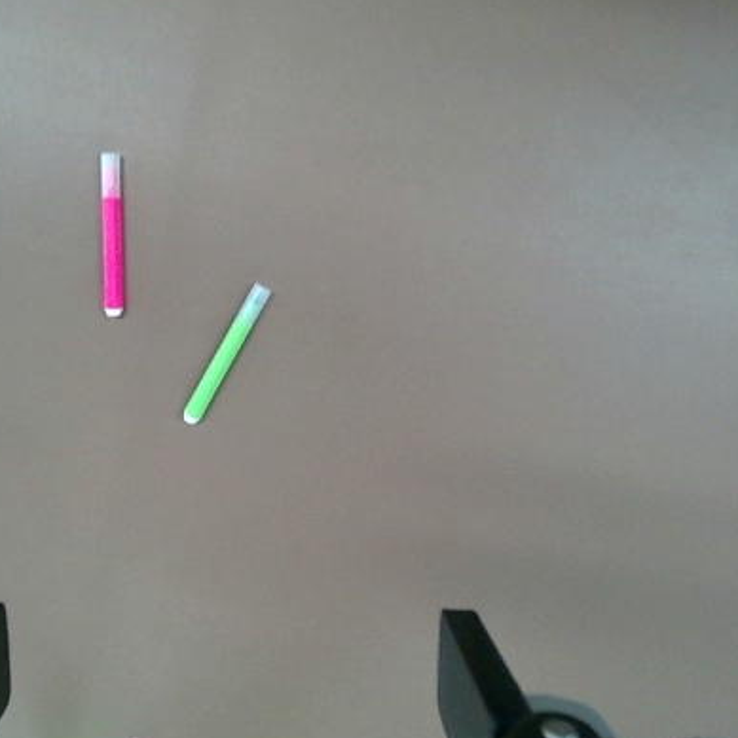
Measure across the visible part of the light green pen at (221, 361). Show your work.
Real size ≈ 13.3 cm
Edge pixels: (188, 422), (263, 286)
Size in pixels = sqrt((263 - 188)^2 + (422 - 286)^2) = 155 px
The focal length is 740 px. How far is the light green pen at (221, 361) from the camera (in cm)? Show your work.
Depth = focal length * real size / size in pixels = 740 * 13.3 / 155 = 63.5 cm
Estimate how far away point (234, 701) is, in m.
0.680
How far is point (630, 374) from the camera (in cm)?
61.8
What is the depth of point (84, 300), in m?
0.624
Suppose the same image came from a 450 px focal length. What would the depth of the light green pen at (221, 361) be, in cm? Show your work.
Depth = focal length * real size / size in pixels = 450 * 13.3 / 155 = 38.6 cm
